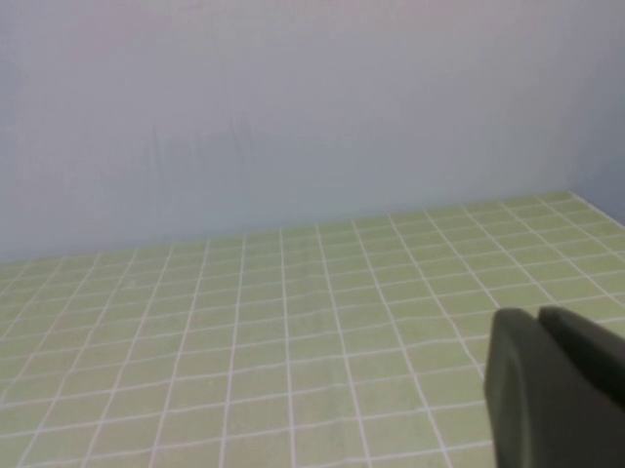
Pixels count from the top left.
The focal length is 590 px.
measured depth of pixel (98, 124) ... 0.730 meters
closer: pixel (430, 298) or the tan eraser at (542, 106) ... Not found
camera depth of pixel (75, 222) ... 0.782 meters
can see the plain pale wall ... Yes
